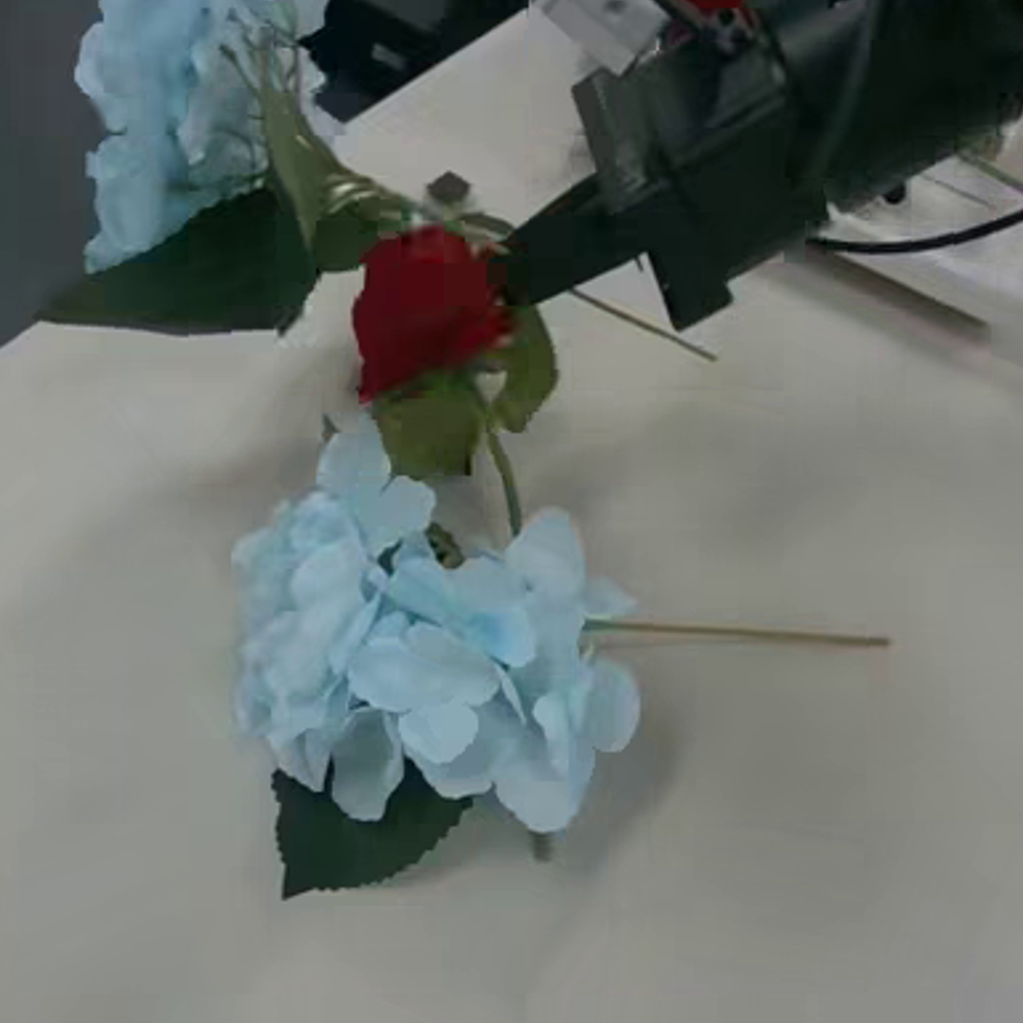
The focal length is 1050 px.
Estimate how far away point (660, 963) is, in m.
0.368
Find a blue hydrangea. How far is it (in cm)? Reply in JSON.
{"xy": [352, 641], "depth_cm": 34.4}
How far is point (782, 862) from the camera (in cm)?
40.1
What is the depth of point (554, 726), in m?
0.334
